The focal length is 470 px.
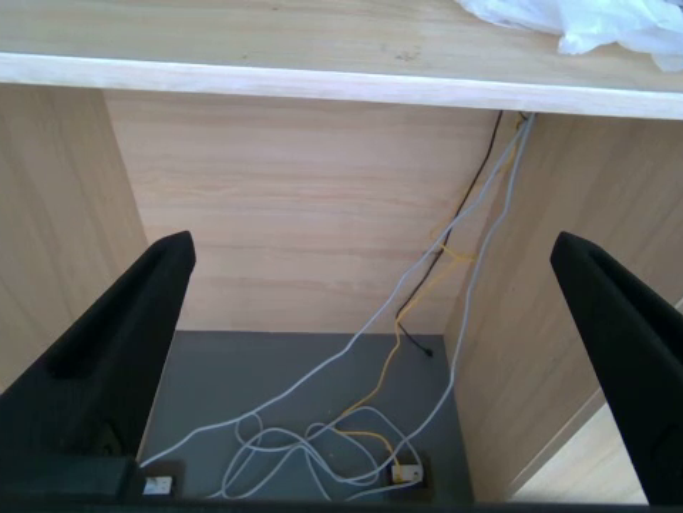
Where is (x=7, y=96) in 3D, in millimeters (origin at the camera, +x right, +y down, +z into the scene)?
(-407, -195, 593)

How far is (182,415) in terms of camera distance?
44.61 inches

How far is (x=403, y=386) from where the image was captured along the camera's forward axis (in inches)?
47.80

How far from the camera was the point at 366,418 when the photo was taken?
1155 mm

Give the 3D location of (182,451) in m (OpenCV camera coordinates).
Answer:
(-0.358, 0.440, 1.081)

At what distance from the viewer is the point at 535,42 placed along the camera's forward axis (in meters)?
0.348

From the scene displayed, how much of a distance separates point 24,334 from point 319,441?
27.14 inches

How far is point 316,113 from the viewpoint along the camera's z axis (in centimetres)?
85.9

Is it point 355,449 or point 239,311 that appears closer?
point 355,449

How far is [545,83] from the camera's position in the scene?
29.6 centimetres

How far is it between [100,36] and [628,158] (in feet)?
1.943

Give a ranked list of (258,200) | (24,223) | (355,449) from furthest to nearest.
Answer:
(355,449), (258,200), (24,223)

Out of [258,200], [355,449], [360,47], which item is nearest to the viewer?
[360,47]

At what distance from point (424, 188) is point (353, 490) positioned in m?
0.675

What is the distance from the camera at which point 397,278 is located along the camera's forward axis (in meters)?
1.160

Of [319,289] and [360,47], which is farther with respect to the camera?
[319,289]

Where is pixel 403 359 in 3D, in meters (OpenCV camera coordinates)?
(0.163, 0.274, 1.264)

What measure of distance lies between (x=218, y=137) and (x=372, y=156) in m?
0.286

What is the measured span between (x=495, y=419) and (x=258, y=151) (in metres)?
0.703

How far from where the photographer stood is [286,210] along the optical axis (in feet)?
3.309

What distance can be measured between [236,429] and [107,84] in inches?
38.68

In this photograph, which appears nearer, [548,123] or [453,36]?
[453,36]

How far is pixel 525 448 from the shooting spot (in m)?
0.841
